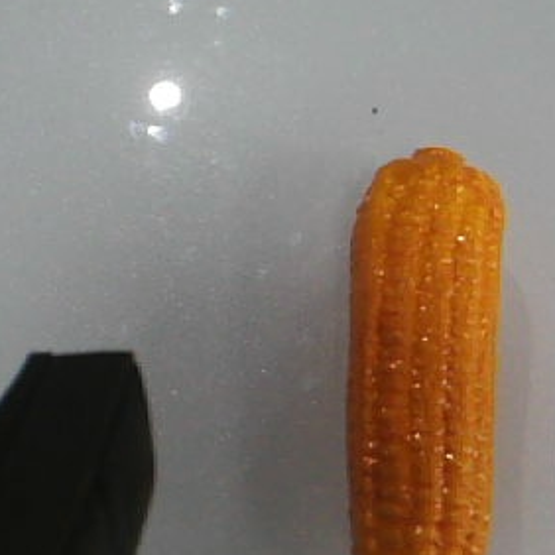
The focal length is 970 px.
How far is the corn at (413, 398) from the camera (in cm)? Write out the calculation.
Physical size ≈ 3.9 cm
Edge pixels: (348, 396), (492, 402)
Apparent size = √((492 − 348)² + (402 − 396)²) = 144 px
Distance = focal length × physical size ÷ apparent size = 970 × 3.9 ÷ 144 = 26.3 cm
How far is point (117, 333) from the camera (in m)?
0.313
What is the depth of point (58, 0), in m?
0.371
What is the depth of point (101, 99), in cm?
35.2
